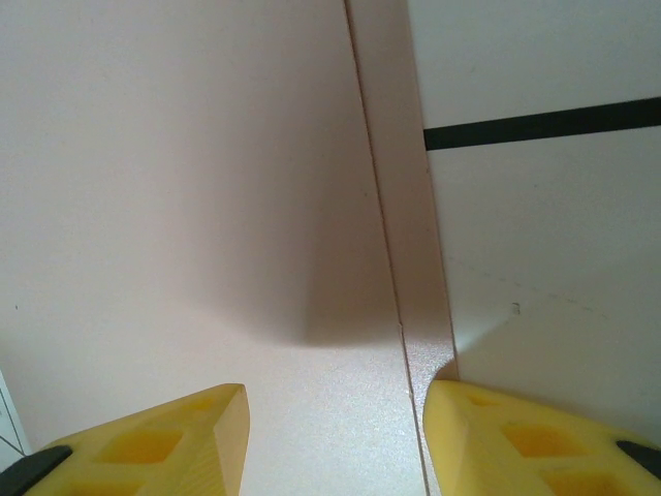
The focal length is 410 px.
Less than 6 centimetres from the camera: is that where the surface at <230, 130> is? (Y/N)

N

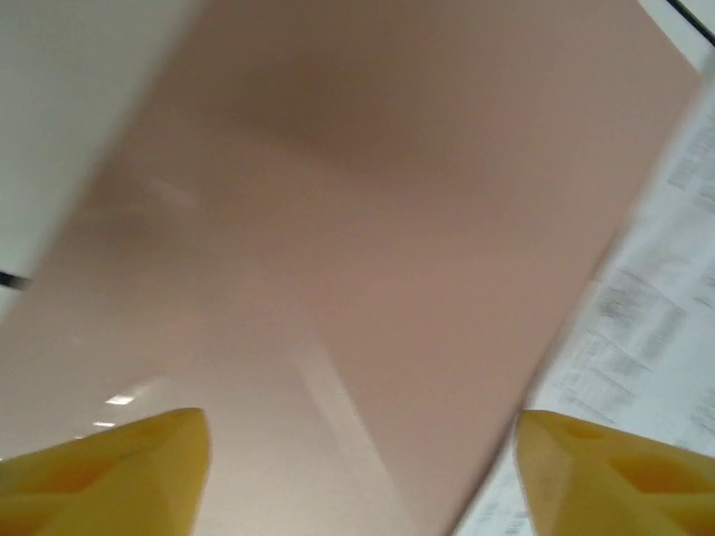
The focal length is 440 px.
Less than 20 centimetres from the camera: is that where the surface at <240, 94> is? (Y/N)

Y

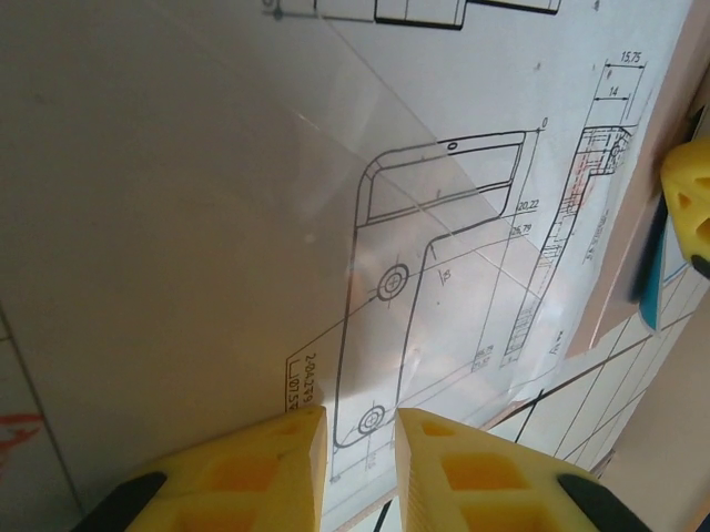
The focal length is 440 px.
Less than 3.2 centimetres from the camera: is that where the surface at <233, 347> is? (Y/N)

N

